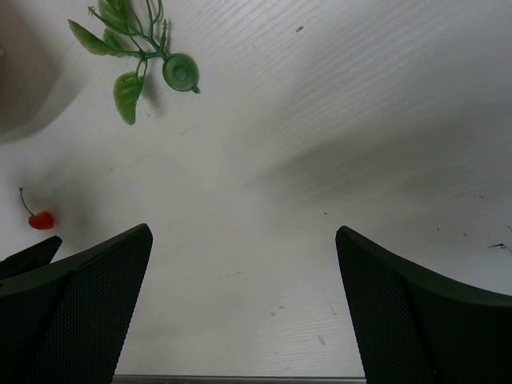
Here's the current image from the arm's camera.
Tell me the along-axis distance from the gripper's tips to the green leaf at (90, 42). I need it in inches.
4.1 in
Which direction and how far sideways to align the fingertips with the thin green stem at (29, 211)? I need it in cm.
Left: 26.7 cm
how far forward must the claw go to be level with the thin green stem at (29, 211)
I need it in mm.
137 mm
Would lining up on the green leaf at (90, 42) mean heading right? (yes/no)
No
